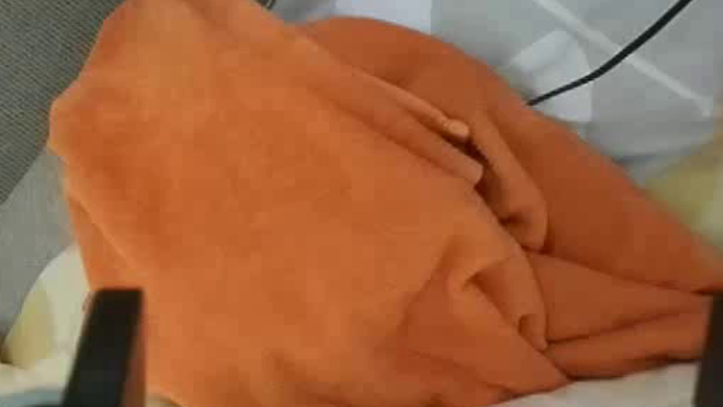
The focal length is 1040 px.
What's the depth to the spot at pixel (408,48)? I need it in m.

Estimated at 0.607 m.

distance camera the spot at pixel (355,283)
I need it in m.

Close to 0.585 m.

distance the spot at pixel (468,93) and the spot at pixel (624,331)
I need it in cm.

Just about 19.1 cm.

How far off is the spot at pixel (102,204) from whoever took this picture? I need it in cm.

It's 62.5 cm away.

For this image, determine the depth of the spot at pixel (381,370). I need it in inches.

Its depth is about 24.4 in.

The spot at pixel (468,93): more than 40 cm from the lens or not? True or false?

true

